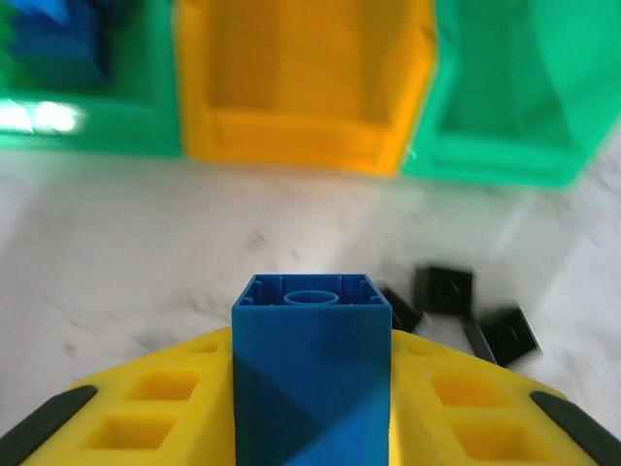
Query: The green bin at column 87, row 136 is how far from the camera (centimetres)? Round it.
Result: approx. 19 centimetres
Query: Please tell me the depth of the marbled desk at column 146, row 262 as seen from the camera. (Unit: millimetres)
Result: approx. 221 millimetres
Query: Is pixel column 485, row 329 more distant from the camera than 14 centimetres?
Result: yes
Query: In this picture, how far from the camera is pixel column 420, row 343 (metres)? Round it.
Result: approx. 0.08 metres
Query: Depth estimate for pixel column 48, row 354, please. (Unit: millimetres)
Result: approx. 203 millimetres
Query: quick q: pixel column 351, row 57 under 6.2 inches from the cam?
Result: no
